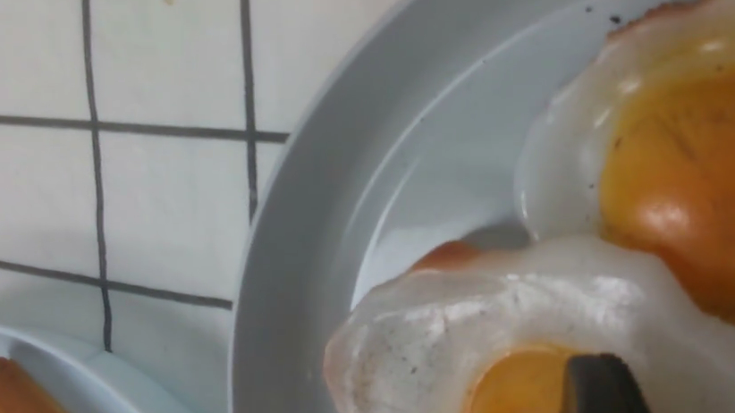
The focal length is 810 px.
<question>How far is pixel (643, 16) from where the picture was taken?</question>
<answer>roughly 13.2 cm</answer>
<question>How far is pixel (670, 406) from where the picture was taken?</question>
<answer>roughly 12.4 cm</answer>
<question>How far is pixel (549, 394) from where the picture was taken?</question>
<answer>roughly 13.6 cm</answer>
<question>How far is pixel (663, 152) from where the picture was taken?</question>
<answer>roughly 12.8 cm</answer>
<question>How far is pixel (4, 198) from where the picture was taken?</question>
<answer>roughly 23.2 cm</answer>
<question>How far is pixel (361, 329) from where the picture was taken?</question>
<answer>roughly 16.0 cm</answer>
